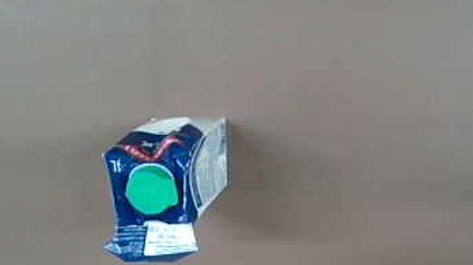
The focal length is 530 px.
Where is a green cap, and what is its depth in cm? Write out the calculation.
Position in the image: (152, 193)
Opposite edges: (139, 166), (162, 211)
Apparent size = sqrt((162 - 139)^2 + (211 - 166)^2) = 51 px
Actual size: about 3.3 cm
Depth = focal length * actual size / apparent size = 530 * 3.3 / 51 = 34.3 cm
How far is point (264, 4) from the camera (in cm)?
49.8
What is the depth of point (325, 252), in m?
0.566
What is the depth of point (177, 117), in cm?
52.6
